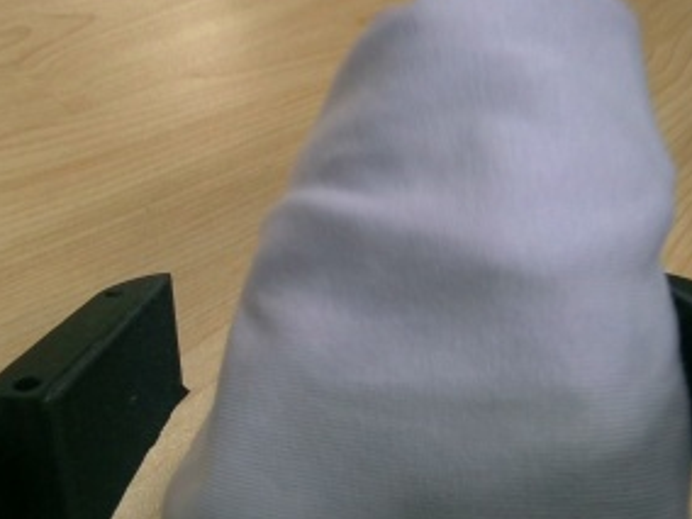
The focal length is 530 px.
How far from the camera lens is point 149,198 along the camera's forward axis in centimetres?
17.6

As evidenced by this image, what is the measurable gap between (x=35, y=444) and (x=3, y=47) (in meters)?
0.195

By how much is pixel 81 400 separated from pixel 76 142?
14.3 cm

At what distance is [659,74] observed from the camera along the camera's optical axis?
0.290 meters

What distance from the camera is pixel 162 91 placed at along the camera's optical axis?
0.204 metres

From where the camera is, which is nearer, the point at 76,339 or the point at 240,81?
the point at 76,339

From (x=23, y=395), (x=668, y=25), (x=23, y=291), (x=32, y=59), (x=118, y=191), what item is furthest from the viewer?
(x=668, y=25)

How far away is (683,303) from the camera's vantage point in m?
0.081

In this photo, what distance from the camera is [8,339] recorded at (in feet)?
0.465

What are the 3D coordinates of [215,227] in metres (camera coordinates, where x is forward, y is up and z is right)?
(0.175, 0.010, -0.043)

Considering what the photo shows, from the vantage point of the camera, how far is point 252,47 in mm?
229

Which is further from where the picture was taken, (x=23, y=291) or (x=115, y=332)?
(x=23, y=291)

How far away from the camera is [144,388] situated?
0.275 feet

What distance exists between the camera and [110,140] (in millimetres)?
186

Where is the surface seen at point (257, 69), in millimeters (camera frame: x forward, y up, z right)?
(222, 80, -37)

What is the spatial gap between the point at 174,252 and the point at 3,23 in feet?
0.414

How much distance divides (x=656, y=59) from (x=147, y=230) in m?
0.291

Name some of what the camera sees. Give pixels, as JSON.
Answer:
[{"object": "cloth", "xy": [464, 288]}]
